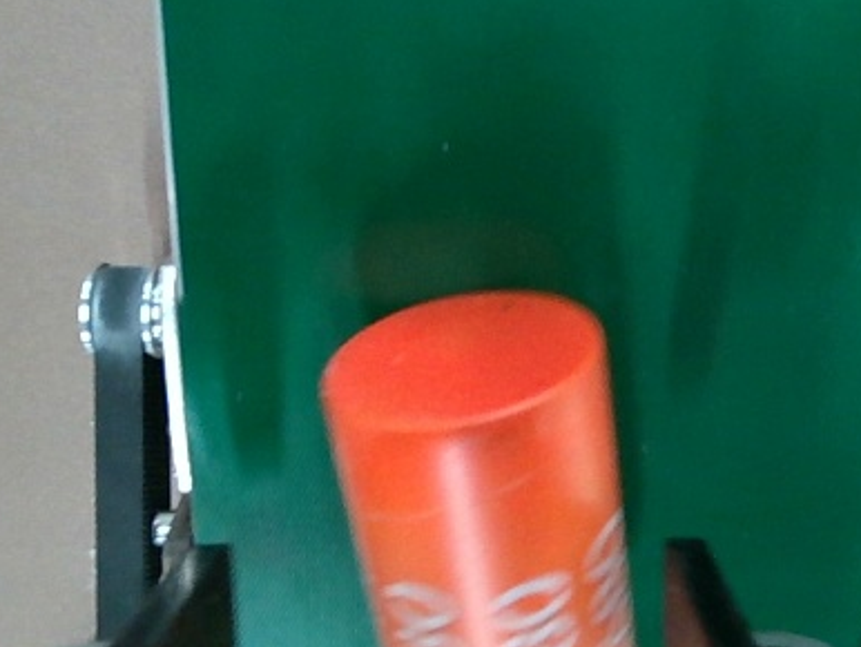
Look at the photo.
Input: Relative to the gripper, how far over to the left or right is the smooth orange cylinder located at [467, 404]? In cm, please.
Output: right by 0.5 cm
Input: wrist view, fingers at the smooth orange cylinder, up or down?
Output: up
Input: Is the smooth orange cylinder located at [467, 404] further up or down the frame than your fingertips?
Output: up
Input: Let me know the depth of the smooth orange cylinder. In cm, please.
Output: 12.7 cm
